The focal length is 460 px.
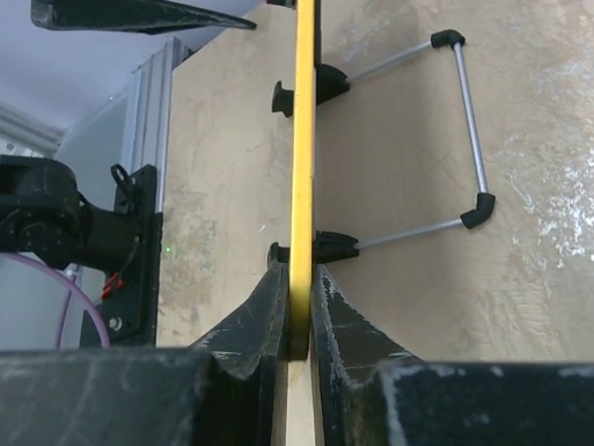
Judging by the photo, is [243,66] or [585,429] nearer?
[585,429]

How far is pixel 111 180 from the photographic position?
1.974ft

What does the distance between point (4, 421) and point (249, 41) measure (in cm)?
53.0

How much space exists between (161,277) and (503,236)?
0.335 metres

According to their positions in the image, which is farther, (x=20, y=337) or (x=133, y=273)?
(x=20, y=337)

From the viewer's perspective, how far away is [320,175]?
378 millimetres

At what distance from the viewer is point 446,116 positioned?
32.1 cm

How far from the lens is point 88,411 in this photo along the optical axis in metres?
0.031

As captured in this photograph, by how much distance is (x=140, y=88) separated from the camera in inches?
25.03

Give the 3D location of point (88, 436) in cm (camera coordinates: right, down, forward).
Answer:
(-1.4, 1.4, 3.0)

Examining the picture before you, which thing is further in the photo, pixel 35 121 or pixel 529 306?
pixel 35 121

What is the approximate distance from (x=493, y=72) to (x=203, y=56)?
376mm

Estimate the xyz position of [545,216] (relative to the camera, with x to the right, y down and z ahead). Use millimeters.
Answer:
(144, -4, 258)

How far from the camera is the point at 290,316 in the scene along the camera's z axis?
11.7 cm

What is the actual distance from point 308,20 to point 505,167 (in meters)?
0.185

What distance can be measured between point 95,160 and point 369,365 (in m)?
0.661

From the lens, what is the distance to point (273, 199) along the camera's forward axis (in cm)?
40.4

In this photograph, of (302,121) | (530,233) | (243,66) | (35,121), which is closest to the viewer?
(302,121)

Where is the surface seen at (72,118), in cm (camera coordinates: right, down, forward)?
(-36.5, -16.9, 74.0)

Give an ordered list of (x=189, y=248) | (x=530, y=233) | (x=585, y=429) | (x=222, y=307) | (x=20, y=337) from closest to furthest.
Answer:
(x=585, y=429) < (x=530, y=233) < (x=222, y=307) < (x=189, y=248) < (x=20, y=337)

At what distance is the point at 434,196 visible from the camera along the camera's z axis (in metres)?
0.307

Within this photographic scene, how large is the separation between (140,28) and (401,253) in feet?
0.689

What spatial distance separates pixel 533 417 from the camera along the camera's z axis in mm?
31
